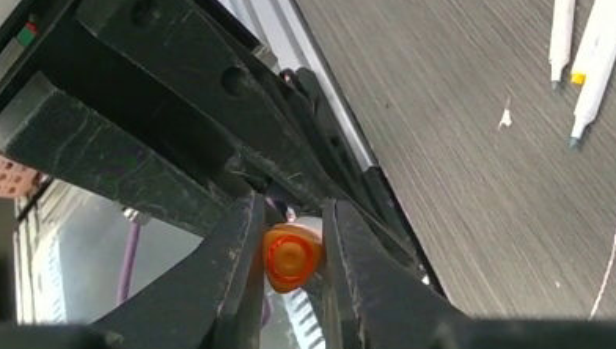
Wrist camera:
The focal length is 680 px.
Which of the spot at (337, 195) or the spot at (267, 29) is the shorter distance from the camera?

spot at (337, 195)

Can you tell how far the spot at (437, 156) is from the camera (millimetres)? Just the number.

482

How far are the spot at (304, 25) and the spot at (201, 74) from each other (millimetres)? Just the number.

463

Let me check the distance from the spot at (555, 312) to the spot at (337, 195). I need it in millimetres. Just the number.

250

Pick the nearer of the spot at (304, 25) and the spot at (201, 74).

spot at (201, 74)

